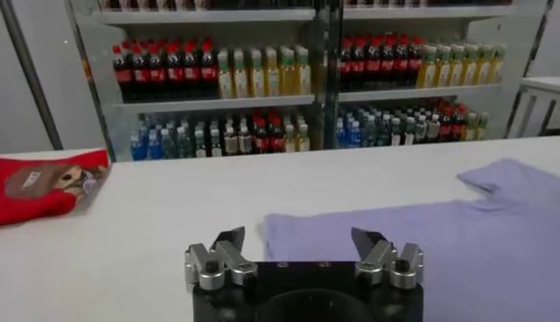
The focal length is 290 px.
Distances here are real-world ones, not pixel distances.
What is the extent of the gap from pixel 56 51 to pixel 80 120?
41.3cm

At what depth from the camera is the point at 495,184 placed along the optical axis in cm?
47.3

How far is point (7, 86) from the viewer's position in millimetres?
1670

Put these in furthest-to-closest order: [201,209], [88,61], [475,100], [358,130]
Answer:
[475,100] > [358,130] > [88,61] > [201,209]

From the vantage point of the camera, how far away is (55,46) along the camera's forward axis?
1641mm

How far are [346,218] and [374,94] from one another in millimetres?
1092

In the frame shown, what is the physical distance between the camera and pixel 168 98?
1261 mm

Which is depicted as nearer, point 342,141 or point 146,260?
point 146,260

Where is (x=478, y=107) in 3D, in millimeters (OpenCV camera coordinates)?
(1139, -335, 1644)

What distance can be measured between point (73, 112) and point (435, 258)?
7.025 feet

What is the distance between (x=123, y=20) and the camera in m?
1.133

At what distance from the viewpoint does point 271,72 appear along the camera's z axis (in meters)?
1.284

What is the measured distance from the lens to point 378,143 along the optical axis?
4.912ft

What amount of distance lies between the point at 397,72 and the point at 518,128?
634 millimetres

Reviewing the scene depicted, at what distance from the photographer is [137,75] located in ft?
3.956

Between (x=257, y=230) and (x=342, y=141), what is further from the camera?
(x=342, y=141)

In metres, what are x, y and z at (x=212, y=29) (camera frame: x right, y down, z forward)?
(-0.341, -0.684, 1.443)

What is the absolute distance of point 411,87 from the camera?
1417mm

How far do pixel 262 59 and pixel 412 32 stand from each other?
91.1 centimetres

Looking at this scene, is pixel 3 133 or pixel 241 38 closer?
pixel 241 38

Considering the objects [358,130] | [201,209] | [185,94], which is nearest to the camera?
[201,209]

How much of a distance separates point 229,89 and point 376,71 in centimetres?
69.4

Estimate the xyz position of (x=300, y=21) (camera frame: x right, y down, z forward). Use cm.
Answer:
(10.4, -73.4, 146.5)
